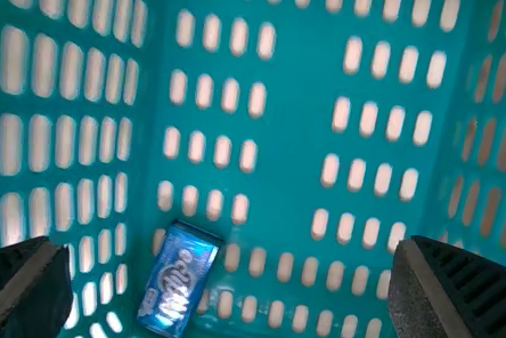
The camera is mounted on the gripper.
max dimension of the blue box (cm)	8.0
the blue box measured width (cm)	3.7
